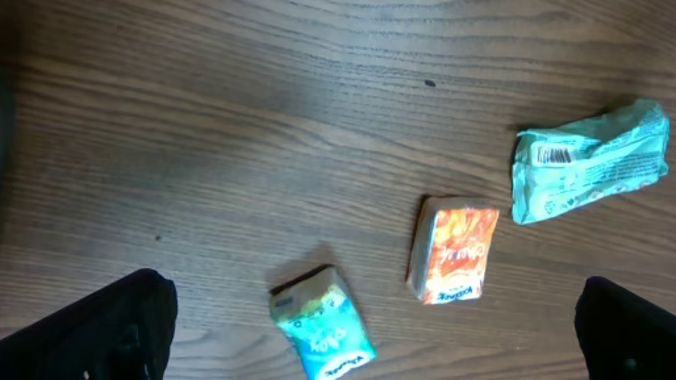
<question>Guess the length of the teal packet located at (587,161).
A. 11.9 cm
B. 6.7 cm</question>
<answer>A. 11.9 cm</answer>
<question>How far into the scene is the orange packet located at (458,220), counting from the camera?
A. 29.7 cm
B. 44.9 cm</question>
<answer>A. 29.7 cm</answer>
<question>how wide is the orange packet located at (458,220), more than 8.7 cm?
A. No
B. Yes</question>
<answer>A. No</answer>
